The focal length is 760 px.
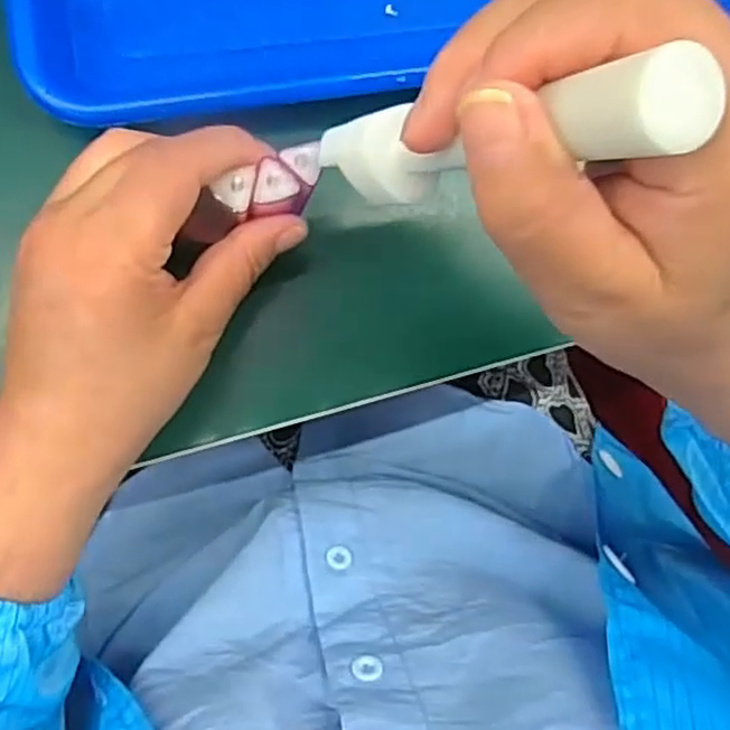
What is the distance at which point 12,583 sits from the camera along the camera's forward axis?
0.827ft

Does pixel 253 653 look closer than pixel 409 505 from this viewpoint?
Yes

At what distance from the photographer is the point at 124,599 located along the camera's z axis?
0.417m

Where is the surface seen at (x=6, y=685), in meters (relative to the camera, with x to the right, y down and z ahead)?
(-0.125, 0.112, 0.254)

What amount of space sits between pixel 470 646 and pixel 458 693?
2.6 cm

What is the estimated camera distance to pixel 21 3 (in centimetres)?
27.6

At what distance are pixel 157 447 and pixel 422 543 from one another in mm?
150

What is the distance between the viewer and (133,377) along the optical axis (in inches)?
9.48

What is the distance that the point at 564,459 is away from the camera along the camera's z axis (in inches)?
18.30

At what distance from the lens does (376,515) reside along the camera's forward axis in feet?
1.288

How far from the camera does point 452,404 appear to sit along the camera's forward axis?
0.474 meters

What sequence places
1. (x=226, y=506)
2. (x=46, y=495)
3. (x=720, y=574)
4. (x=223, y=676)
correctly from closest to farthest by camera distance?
1. (x=46, y=495)
2. (x=223, y=676)
3. (x=720, y=574)
4. (x=226, y=506)

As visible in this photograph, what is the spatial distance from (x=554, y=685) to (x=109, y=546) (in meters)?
0.259

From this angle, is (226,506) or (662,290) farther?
(226,506)

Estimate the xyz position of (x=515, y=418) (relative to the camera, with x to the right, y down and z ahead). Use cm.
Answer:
(8.9, 3.2, 46.9)

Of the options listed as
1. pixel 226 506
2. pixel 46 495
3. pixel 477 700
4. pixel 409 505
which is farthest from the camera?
pixel 226 506

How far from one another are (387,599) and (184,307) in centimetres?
18.3

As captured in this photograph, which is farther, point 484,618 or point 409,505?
point 409,505

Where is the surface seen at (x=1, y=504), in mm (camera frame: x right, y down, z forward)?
(-123, 47, 245)

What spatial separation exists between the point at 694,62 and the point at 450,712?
0.231 m

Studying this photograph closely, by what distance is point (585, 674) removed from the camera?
280mm

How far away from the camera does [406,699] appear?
28.9 cm

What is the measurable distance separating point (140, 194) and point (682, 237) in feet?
0.502
